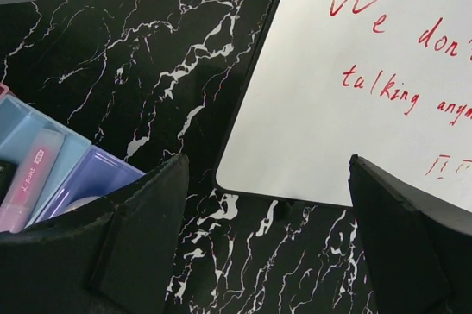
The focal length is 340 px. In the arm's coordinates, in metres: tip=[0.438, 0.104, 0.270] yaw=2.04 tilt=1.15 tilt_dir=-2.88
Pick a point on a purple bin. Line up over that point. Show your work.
Purple bin: at (113, 175)
Spot straight below the gripper: (173, 188)
Offset right in the picture ≈ -0.063 m
Offset up in the picture ≈ 0.009 m
Picture right, in the arm's axes = (cos(yaw), sin(yaw)) = (cos(2.04), sin(2.04)) = (-0.452, 0.892)
Picture up, in the arm's axes = (-sin(yaw), cos(yaw)) = (-0.892, -0.452)
Move = offset right * picture right + offset up * picture up = -0.063 * (-0.452, 0.892) + 0.009 * (-0.892, -0.452) = (0.020, -0.060) m
Target = tip + move = (0.438, 0.104) + (0.020, -0.060) = (0.458, 0.044) m
Distance to move = sqrt(0.020^2 + (-0.060)^2) = 0.063 m
Lined up before the move (within 0.02 m)? 0.063 >= 0.02, so no
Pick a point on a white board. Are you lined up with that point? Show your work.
White board: at (300, 125)
Spot straight below the gripper: (173, 188)
Offset right in the picture ≈ 0.113 m
Offset up in the picture ≈ 0.064 m
Picture right, in the arm's axes = (cos(yaw), sin(yaw)) = (cos(2.04), sin(2.04)) = (-0.452, 0.892)
Picture up, in the arm's axes = (-sin(yaw), cos(yaw)) = (-0.892, -0.452)
Move = offset right * picture right + offset up * picture up = 0.113 * (-0.452, 0.892) + 0.064 * (-0.892, -0.452) = (-0.108, 0.072) m
Target = tip + move = (0.438, 0.104) + (-0.108, 0.072) = (0.330, 0.176) m
Distance to move = sqrt((-0.108)^2 + 0.072^2) = 0.130 m
Lined up (within 0.02 m)? 0.130 >= 0.02, so no
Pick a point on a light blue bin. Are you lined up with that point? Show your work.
Light blue bin: at (17, 122)
Spot straight below the gripper: (173, 188)
Offset right in the picture ≈ -0.146 m
Offset up in the picture ≈ 0.056 m
Picture right, in the arm's axes = (cos(yaw), sin(yaw)) = (cos(2.04), sin(2.04)) = (-0.452, 0.892)
Picture up, in the arm's axes = (-sin(yaw), cos(yaw)) = (-0.892, -0.452)
Move = offset right * picture right + offset up * picture up = -0.146 * (-0.452, 0.892) + 0.056 * (-0.892, -0.452) = (0.016, -0.156) m
Target = tip + move = (0.438, 0.104) + (0.016, -0.156) = (0.454, -0.052) m
Distance to move = sqrt(0.016^2 + (-0.156)^2) = 0.157 m
Lined up (within 0.02 m)? 0.157 >= 0.02, so no
